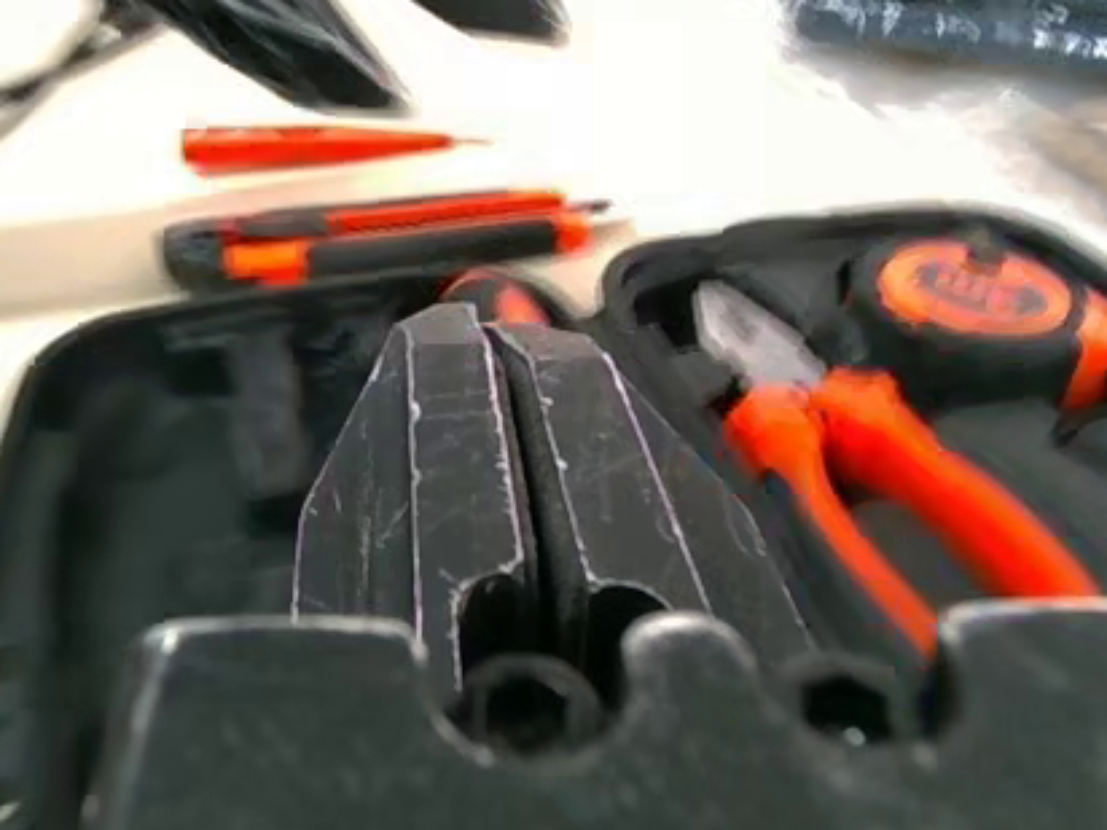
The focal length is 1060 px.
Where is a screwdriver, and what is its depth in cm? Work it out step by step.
Pixel: (221, 149)
Edges: (184, 150), (425, 150)
Apparent size = 425 − 184 = 241 px
Physical size ≈ 9.5 cm
Depth = focal length × physical size ÷ apparent size = 1060 × 9.5 ÷ 241 = 41.8 cm
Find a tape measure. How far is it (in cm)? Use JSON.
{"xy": [968, 320], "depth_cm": 25.9}
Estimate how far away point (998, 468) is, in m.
0.23
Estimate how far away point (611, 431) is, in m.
0.07
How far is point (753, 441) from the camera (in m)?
0.23
